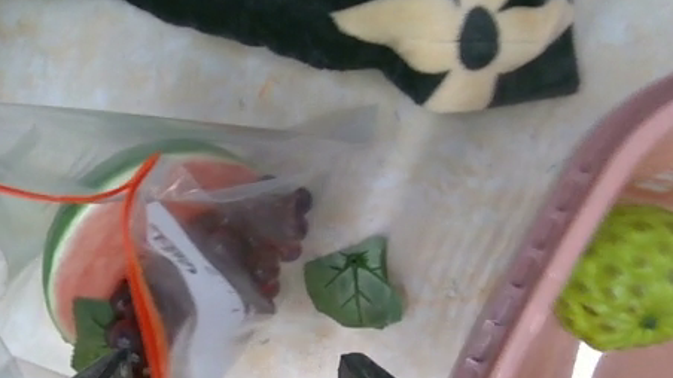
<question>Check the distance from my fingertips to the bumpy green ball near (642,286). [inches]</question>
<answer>8.9</answer>
